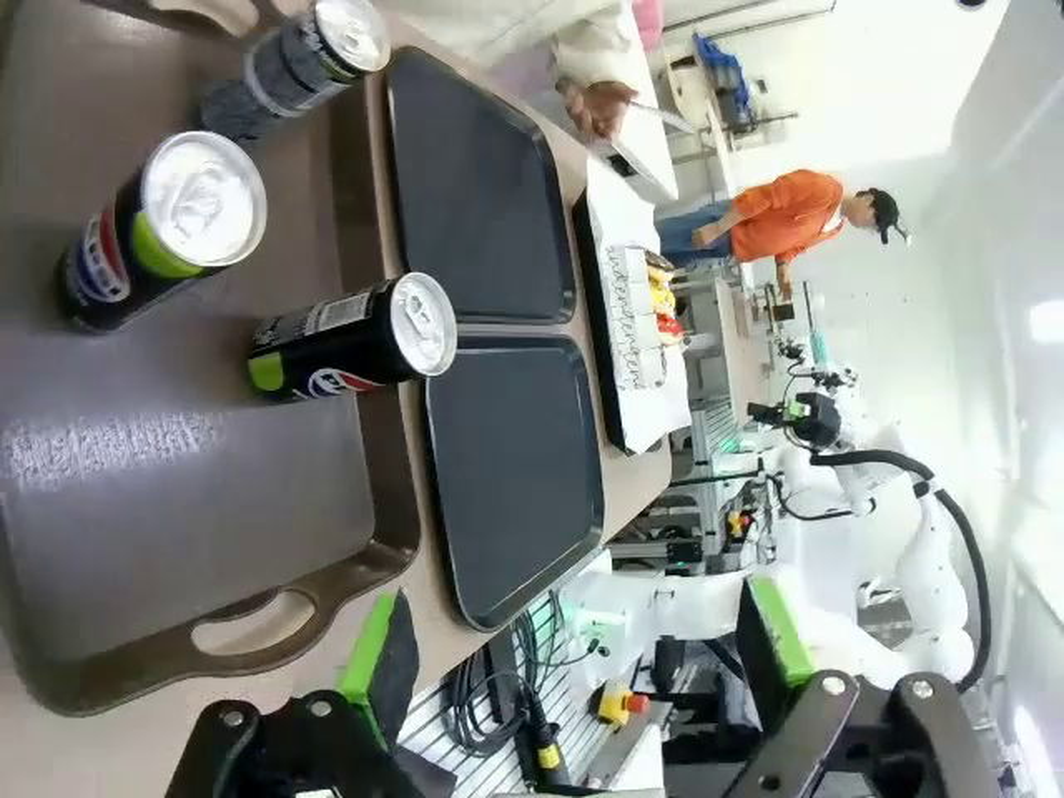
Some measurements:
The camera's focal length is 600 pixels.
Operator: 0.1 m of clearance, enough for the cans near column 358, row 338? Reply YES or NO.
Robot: YES
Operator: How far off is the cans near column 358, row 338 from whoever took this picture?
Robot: 274 mm
